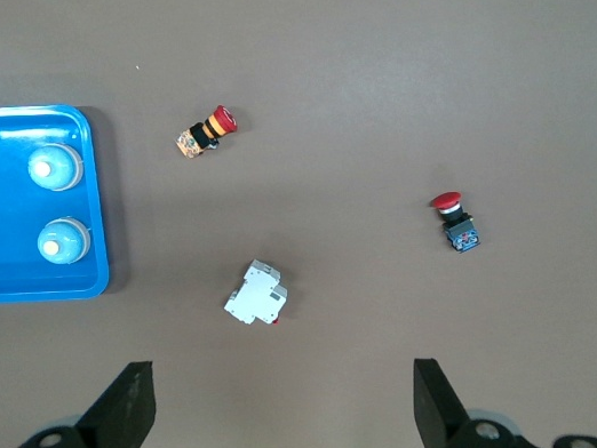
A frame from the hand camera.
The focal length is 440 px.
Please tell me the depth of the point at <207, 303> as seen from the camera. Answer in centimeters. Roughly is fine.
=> 65cm.
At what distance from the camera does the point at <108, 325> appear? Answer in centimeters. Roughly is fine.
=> 66cm.
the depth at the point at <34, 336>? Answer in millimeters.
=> 673mm.
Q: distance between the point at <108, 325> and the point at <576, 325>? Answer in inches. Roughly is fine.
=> 27in.
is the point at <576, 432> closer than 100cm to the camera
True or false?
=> True.
